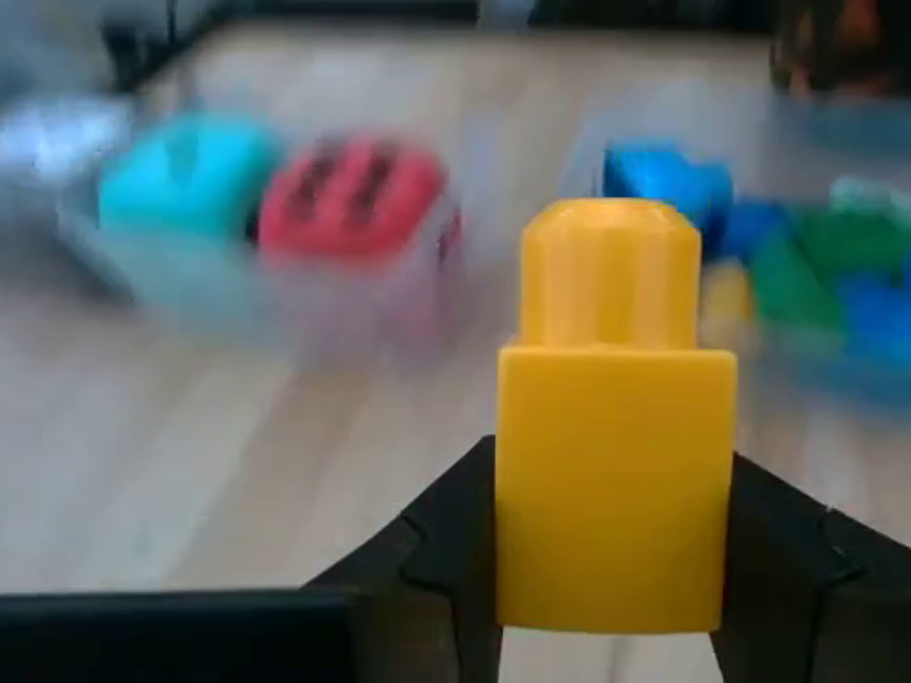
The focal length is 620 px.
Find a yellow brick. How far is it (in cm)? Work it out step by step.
Pixel: (619, 441)
Edge pixels: (611, 632), (622, 200)
Size in the image = √((622 − 611)² + (632 − 200)²) = 432 px
True size ≈ 5.9 cm
Depth = focal length × true size ÷ size in the image = 620 × 5.9 ÷ 432 = 8.5 cm
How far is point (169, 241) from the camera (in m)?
0.276
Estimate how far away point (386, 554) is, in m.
0.064
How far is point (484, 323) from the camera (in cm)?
33.8
